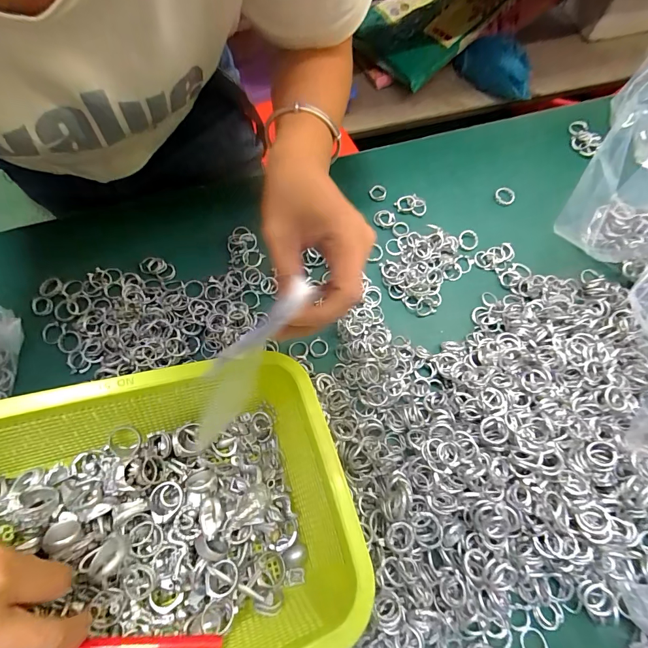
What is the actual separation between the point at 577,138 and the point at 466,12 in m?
0.939

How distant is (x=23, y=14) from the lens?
0.582 ft

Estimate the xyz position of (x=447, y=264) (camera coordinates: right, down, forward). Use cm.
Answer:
(14.5, -6.9, 43.0)

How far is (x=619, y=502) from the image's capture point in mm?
320

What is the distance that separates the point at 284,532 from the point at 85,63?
1.128 ft

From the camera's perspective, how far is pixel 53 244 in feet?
1.445

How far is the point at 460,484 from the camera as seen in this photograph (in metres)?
0.326

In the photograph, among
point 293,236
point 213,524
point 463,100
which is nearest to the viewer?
point 293,236

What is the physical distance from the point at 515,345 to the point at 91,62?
40.8cm

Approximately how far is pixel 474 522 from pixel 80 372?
407mm

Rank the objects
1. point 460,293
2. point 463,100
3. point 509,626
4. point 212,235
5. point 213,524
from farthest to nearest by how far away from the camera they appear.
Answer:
point 463,100 > point 212,235 > point 460,293 > point 509,626 > point 213,524

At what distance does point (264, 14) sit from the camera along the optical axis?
25.4 cm

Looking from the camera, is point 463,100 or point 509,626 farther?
point 463,100

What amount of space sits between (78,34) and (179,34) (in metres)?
0.056

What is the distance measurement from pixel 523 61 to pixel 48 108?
4.634 ft

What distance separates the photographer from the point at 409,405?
376mm

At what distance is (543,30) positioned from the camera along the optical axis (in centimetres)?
137.8

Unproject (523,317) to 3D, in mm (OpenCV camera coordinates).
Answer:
(213, -7, 392)

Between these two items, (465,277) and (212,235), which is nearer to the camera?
(465,277)

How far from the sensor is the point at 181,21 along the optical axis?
0.222m

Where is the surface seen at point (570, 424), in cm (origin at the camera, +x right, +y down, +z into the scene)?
(22.5, 9.2, 33.4)

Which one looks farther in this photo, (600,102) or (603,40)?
(603,40)

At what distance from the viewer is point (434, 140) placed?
0.507 metres
